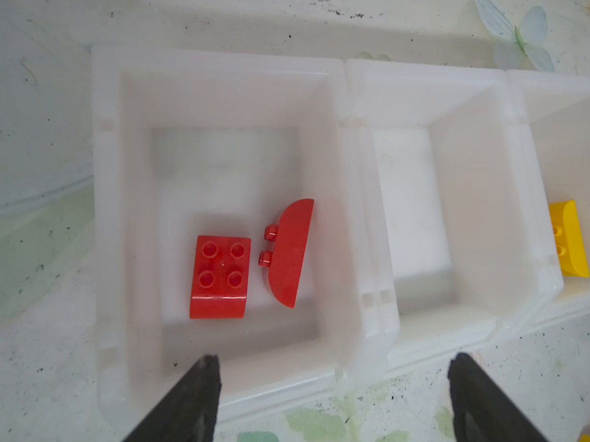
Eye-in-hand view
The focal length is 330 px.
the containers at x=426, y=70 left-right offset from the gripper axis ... right 5.5 centimeters
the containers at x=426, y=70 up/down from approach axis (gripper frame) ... up 5.9 centimeters
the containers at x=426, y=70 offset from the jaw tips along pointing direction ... 15.1 centimeters
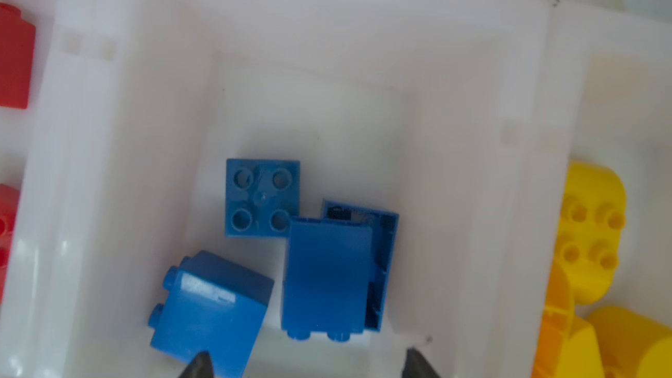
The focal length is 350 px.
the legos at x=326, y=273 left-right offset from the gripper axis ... right 0.6 centimeters
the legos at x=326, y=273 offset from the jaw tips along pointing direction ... 4.6 centimeters
